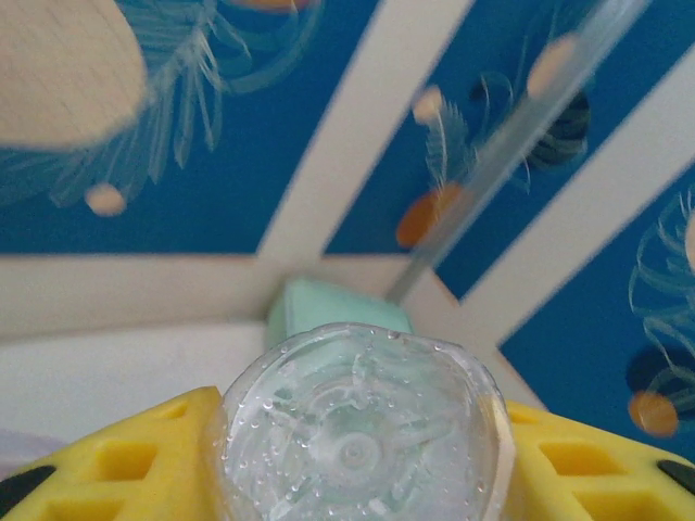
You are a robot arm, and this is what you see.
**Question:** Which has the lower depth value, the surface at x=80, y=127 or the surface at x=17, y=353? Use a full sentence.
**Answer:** Of the surface at x=17, y=353 and the surface at x=80, y=127, the one nearer the lens is the surface at x=80, y=127.

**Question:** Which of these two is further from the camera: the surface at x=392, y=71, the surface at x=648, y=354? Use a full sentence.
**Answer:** Of the two, the surface at x=392, y=71 and the surface at x=648, y=354, the farther is the surface at x=648, y=354.

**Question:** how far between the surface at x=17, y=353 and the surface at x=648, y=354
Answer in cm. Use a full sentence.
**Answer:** As the crow flies, the surface at x=17, y=353 to the surface at x=648, y=354 is 87.1 cm.

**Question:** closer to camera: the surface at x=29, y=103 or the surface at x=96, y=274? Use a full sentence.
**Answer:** Checking the surface at x=29, y=103 against the surface at x=96, y=274, the one with less depth is the surface at x=29, y=103.

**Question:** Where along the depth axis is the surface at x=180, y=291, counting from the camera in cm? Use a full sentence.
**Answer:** The surface at x=180, y=291 has a depth from the camera of 64.5 cm.

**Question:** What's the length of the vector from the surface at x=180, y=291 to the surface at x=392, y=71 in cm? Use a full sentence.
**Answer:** Between the surface at x=180, y=291 and the surface at x=392, y=71, the distance is 43.6 cm.

